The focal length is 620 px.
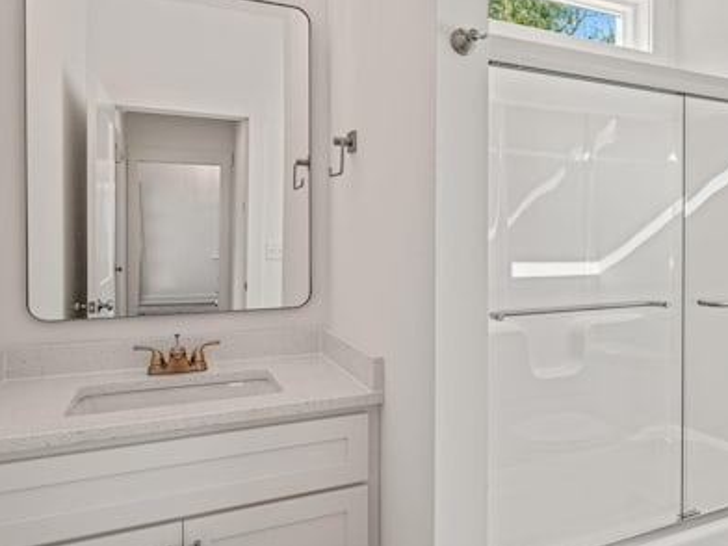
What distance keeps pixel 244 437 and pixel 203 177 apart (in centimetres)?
87

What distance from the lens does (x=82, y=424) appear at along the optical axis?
149 cm

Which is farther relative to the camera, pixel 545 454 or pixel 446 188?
pixel 545 454

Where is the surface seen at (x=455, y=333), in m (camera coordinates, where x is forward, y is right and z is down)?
(1.33, 0.20, 0.13)

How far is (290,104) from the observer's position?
2085 mm

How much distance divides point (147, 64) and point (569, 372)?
5.56 feet

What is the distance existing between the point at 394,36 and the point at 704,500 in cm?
170

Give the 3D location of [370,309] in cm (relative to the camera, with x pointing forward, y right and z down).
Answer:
(173, 3, 10)

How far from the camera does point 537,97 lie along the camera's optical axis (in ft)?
6.48

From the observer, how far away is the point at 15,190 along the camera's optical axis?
6.23ft

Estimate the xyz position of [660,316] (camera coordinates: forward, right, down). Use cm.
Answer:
(216, 109, 16)

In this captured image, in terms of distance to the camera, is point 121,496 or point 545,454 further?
point 545,454

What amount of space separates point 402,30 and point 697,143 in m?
1.24

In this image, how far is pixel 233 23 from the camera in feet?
6.63

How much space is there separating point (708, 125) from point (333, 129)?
52.4 inches

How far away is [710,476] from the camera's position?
2.01m

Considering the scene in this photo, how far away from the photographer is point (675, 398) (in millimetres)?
2120

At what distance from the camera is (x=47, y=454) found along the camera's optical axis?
1.46 m

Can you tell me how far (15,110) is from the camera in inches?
74.1

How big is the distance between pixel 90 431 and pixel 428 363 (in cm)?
74

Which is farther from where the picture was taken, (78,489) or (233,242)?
(233,242)
